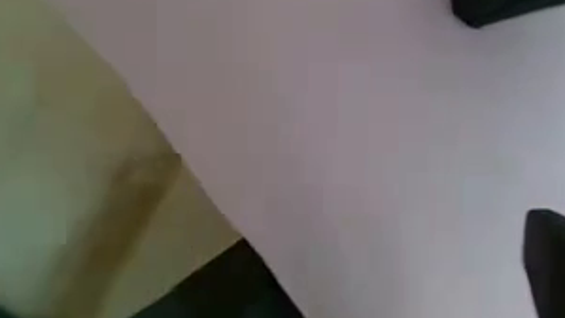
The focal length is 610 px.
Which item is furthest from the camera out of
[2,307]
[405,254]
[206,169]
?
[405,254]

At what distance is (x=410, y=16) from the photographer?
154 millimetres

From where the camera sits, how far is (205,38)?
0.121 meters

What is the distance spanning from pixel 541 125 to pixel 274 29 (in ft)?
0.324

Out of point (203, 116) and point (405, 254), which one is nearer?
point (203, 116)

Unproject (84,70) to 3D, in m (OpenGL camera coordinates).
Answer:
(-0.033, 0.015, -0.108)

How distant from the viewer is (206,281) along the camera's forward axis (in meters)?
0.077

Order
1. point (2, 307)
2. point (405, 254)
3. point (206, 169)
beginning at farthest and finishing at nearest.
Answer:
point (405, 254)
point (206, 169)
point (2, 307)

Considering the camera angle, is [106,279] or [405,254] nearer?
[106,279]

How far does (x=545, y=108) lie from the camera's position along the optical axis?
0.185 m

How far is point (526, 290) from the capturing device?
0.557 feet

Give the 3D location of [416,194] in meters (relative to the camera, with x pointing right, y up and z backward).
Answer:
(0.033, -0.009, -0.150)

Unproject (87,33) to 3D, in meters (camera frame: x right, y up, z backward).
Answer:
(-0.033, 0.021, -0.108)

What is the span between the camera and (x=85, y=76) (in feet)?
0.353

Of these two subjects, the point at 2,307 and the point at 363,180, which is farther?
the point at 363,180

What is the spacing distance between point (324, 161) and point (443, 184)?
39 mm

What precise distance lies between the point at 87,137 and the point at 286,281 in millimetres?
44

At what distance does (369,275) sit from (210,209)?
42 millimetres

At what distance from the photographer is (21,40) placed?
10.3 cm

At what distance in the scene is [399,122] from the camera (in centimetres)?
14.9

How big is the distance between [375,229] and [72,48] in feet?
0.244

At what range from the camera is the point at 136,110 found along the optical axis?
0.367 ft
